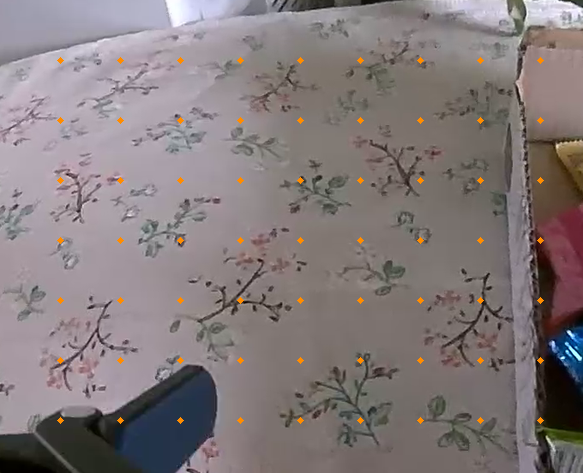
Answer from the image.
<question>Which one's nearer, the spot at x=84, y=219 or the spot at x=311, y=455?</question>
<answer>The spot at x=311, y=455</answer>
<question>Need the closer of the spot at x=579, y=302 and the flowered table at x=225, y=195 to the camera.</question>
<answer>The spot at x=579, y=302</answer>
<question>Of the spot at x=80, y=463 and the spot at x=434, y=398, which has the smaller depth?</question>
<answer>The spot at x=80, y=463</answer>
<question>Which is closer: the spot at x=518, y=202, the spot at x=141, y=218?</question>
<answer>The spot at x=518, y=202</answer>
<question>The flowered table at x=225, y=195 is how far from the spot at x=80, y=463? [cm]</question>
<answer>Approximately 29.6 centimeters</answer>
